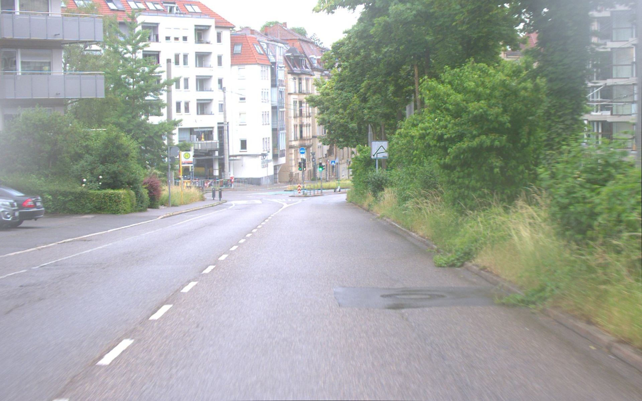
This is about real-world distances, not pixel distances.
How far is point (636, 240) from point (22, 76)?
152 ft

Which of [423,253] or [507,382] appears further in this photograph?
[423,253]

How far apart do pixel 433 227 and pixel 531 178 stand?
543 cm

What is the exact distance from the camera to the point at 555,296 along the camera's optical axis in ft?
42.4

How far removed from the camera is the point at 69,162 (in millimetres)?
52267

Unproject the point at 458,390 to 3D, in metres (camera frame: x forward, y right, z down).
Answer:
(8.27, 1.01, 1.39)

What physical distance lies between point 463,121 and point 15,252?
10.2m

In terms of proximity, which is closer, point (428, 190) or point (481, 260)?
point (481, 260)

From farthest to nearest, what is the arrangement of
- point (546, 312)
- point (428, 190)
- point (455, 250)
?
point (428, 190) → point (455, 250) → point (546, 312)

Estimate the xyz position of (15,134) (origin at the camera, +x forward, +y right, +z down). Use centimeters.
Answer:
(5185, -1373, -277)

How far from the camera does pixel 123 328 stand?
11513 mm

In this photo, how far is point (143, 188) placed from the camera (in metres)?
54.2

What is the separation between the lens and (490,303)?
13977 millimetres

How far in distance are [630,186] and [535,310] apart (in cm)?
195

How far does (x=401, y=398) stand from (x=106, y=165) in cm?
4541

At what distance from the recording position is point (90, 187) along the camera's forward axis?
5076 cm

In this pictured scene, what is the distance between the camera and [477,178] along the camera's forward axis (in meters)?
23.1

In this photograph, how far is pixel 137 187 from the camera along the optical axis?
52.1 meters

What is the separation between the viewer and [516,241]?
17.3 m

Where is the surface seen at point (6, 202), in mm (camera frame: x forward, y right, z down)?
(34755, -9483, 177)

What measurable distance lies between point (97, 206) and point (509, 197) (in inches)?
1214

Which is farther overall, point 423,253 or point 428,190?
point 428,190

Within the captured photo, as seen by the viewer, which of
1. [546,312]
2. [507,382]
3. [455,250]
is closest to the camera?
[507,382]
